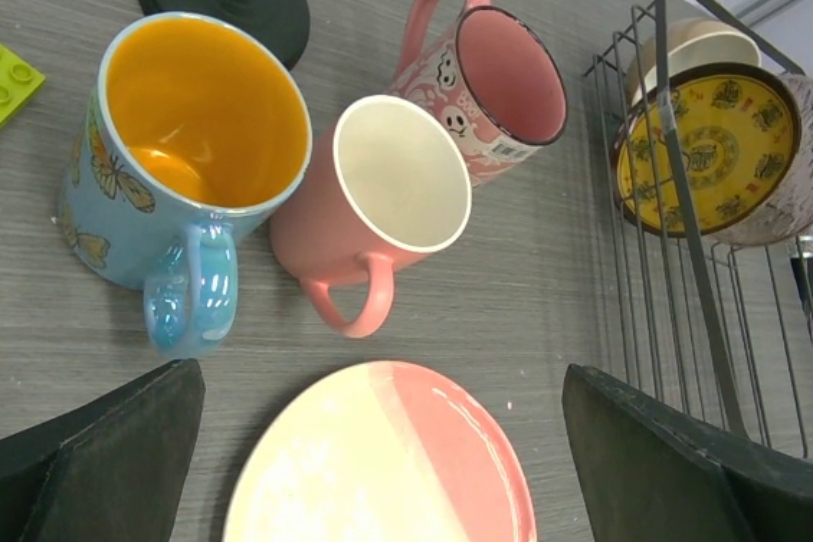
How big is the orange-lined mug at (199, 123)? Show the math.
Physical size ≈ 13.0 cm
Edge pixels: (121, 285), (245, 31)
Size in pixels = √((245 − 121)² + (285 − 31)²) = 283 px
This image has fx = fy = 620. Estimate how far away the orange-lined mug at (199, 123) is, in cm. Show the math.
Depth = focal length × physical size ÷ size in pixels = 620 × 13.0 ÷ 283 = 28.5 cm
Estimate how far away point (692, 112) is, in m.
0.525
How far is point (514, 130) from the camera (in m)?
0.380
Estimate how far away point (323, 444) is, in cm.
34.5
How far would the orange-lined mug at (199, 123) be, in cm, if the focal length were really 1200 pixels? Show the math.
Depth = focal length × physical size ÷ size in pixels = 1200 × 13.0 ÷ 283 = 55.1 cm
